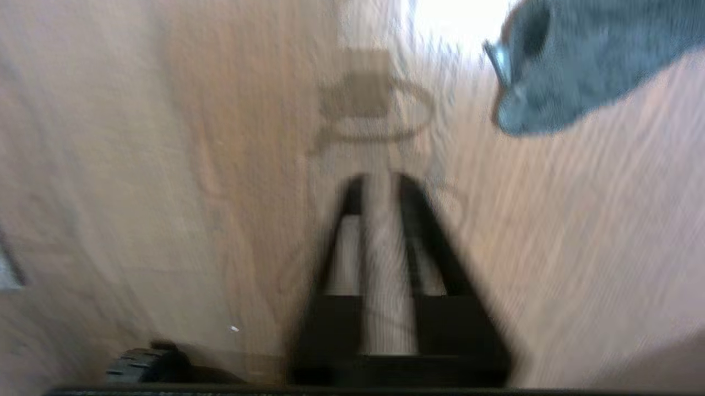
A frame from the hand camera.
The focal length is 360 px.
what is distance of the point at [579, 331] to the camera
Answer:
0.420 metres
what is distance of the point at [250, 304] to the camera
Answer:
0.446 metres
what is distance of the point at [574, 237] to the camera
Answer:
0.358 metres
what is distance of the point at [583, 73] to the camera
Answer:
0.243 metres
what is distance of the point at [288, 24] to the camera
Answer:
0.289 metres
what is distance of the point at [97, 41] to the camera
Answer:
0.311 metres
